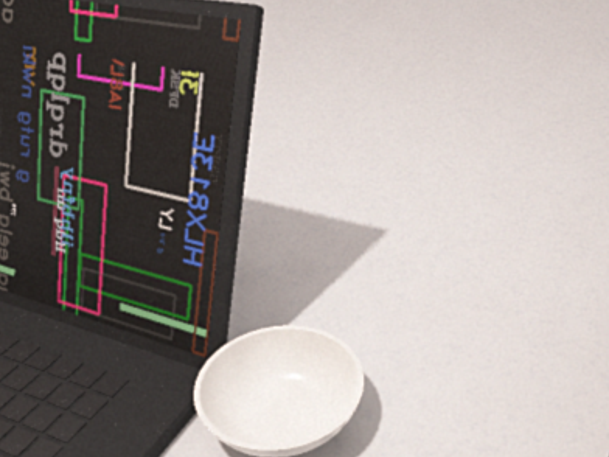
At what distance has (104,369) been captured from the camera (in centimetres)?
42.9

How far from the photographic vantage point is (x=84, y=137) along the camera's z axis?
444 millimetres

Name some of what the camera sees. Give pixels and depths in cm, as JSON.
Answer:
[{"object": "bowl", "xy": [278, 390], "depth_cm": 40.9}]

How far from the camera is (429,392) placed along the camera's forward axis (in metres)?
0.402

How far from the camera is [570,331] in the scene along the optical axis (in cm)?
43.6

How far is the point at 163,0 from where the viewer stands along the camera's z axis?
40.5 cm

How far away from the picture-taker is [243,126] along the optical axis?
388 millimetres

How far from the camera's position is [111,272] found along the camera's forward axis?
0.446 metres
